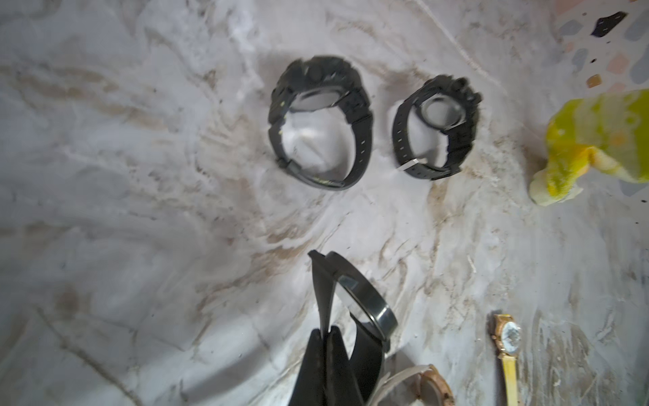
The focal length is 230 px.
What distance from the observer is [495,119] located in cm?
29.2

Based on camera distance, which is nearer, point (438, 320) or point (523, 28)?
point (438, 320)

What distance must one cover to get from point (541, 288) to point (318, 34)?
0.357 m

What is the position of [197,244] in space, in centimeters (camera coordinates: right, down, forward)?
(-7.1, 1.8, 13.2)

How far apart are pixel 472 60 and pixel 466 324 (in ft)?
0.987

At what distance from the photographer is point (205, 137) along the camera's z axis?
14.4cm

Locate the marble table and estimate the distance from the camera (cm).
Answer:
[140,176], 12.7 cm

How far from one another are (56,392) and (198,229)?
86 millimetres

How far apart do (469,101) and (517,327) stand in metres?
0.207

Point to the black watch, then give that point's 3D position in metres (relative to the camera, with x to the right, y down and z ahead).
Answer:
(365,302), at (0.016, 0.031, 0.081)

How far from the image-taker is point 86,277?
11.1 cm

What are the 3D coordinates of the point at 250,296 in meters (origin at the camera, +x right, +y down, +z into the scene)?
(-0.042, 0.049, 0.139)

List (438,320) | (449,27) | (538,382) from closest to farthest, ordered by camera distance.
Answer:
(438,320), (538,382), (449,27)

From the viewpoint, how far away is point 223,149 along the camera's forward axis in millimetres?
147

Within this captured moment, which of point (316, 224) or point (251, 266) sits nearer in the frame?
point (251, 266)

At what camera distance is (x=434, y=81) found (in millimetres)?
187

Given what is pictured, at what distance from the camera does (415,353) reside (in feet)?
0.597

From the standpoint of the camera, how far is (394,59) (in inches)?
9.12

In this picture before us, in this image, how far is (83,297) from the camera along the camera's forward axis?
0.358 feet
